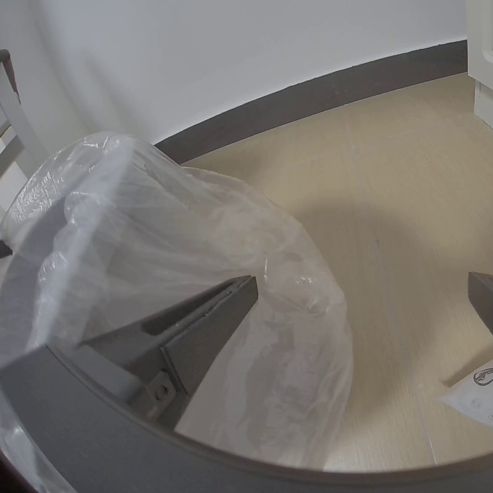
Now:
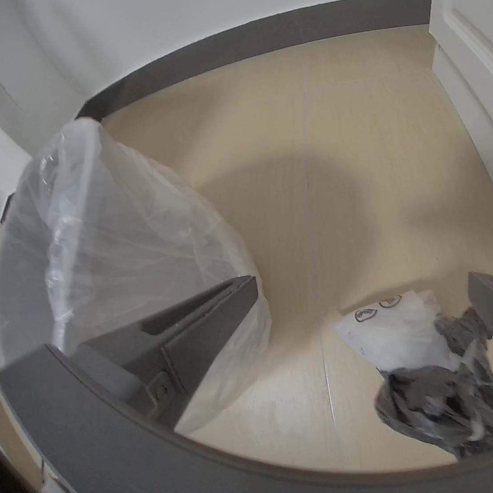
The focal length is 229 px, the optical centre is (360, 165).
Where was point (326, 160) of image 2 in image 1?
[392, 213]
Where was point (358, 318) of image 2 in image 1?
[480, 382]
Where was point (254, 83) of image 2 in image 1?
[297, 145]
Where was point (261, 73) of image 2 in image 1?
[303, 136]
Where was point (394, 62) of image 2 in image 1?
[435, 112]
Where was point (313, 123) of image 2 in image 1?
[369, 177]
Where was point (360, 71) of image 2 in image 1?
[405, 123]
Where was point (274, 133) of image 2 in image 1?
[328, 191]
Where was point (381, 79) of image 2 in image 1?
[427, 128]
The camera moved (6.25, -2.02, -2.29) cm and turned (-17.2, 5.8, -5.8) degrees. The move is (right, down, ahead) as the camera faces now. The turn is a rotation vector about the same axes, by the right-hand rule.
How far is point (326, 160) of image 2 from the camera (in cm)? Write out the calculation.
In image 1: (392, 213)
Lens distortion: small
Without the rotation = (392, 213) rotated by (17.2, -5.8, 5.8) degrees = (367, 145)
Parallax in x = 367 - 326 = 41 px
Pixels from centre = 367 - 360 = 7 px
Depth = (focal length × move right - pixels from centre × move ahead) / parallax = (229 × 6.25 - 7 × (-2.29)) / 41 = (1431.25 - (-16.03)) / 41 = 1447.28 / 41 = 35.3 cm
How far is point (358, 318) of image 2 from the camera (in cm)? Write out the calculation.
In image 1: (480, 382)
Lens distortion: too large to triangulate
Estimated depth ≈ 19.7 cm
